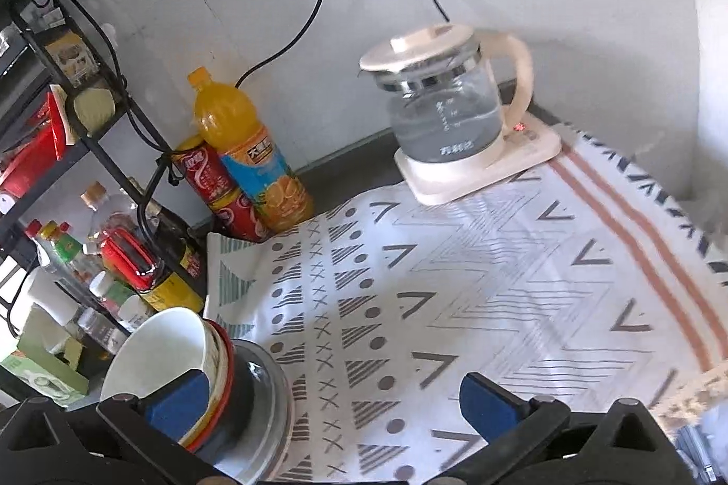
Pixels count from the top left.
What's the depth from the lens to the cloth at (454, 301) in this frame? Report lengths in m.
around 0.384 m
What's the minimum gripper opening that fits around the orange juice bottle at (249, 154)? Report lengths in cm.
around 7.7 cm
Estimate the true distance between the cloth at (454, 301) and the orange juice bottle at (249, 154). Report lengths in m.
around 0.327 m
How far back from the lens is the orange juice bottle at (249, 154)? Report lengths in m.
around 0.503 m
